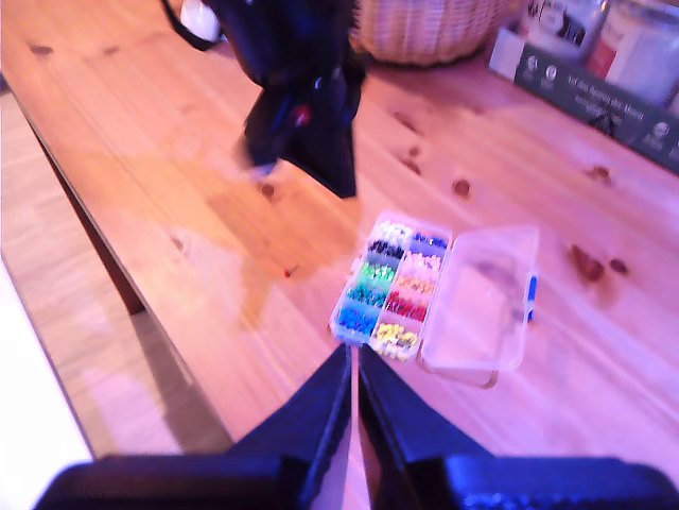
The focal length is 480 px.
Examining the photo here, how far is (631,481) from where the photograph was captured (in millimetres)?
53

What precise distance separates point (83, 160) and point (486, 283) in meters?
0.390

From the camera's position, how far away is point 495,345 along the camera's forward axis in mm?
348

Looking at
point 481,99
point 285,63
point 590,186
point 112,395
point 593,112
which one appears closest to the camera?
point 285,63

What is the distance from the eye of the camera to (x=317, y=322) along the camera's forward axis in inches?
13.96

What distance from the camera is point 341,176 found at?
290 millimetres

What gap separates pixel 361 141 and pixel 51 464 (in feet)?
1.242

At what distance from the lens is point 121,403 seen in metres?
1.123

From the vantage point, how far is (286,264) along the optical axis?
39.0cm

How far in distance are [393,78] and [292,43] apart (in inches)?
15.70

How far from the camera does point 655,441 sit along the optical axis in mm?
307

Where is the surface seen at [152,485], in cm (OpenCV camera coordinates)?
(-2.1, 2.5, 5.3)

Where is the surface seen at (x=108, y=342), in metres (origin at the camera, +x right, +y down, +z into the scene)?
(-0.601, 0.214, 1.220)

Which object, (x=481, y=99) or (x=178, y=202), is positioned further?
(x=481, y=99)

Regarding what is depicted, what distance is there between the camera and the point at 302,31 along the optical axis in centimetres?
21.7

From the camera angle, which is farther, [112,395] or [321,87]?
[112,395]

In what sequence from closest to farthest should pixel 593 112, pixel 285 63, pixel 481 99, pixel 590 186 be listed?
pixel 285 63
pixel 590 186
pixel 593 112
pixel 481 99

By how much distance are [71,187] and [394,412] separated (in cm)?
45.3

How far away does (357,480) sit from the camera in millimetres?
285

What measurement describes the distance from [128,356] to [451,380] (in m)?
1.075

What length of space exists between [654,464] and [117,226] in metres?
0.430

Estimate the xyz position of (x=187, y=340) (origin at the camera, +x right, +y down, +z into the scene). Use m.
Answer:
(-0.113, 0.059, 0.341)

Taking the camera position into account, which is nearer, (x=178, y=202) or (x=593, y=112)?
(x=178, y=202)
